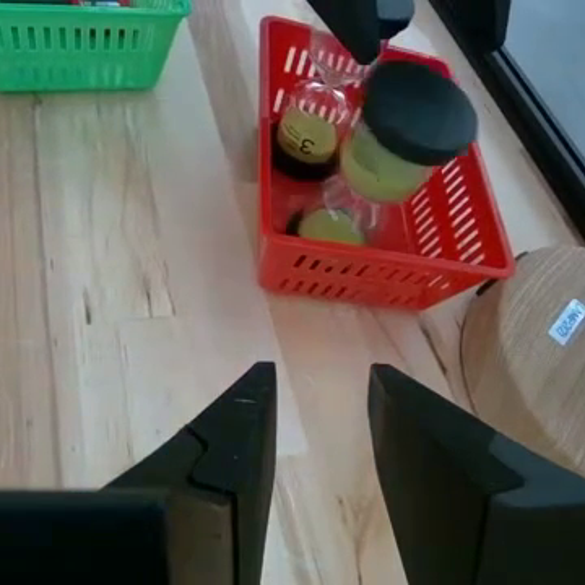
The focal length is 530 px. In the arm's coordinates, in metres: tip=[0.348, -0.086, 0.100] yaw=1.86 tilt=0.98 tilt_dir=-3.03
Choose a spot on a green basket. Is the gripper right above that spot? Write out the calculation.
Green basket: pixel (51, 47)
Going straight down, the gripper lands at: (224, 508)
Offset right in the image ~ -0.106 m
Offset up in the image ~ 0.201 m
Image right, in the arm's axes = (cos(yaw), sin(yaw)) = (cos(1.86), sin(1.86)) = (-0.285, 0.958)
Image up, in the arm's axes = (-sin(yaw), cos(yaw)) = (-0.958, -0.285)
Move = offset right * image right + offset up * image up = -0.106 * (-0.285, 0.958) + 0.201 * (-0.958, -0.285) = (-0.162, -0.159) m
New position = tip + move = (0.348, -0.086) + (-0.162, -0.159) = (0.186, -0.245) m
Distance to move = sqrt((-0.162)**2 + (-0.159)**2) = 0.227 m
Lined up (within 0.02 m)? 0.227 >= 0.02, so no
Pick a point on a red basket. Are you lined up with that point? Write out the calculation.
Red basket: pixel (444, 238)
Going straight down, the gripper lands at: (224, 508)
Offset right in the image ~ 0.102 m
Offset up in the image ~ 0.132 m
Image right, in the arm's axes = (cos(yaw), sin(yaw)) = (cos(1.86), sin(1.86)) = (-0.285, 0.958)
Image up, in the arm's axes = (-sin(yaw), cos(yaw)) = (-0.958, -0.285)
Move = offset right * image right + offset up * image up = 0.102 * (-0.285, 0.958) + 0.132 * (-0.958, -0.285) = (-0.156, 0.060) m
New position = tip + move = (0.348, -0.086) + (-0.156, 0.060) = (0.192, -0.026) m
Distance to move = sqrt((-0.156)**2 + 0.060**2) = 0.167 m
Lined up (within 0.02 m)? 0.167 >= 0.02, so no
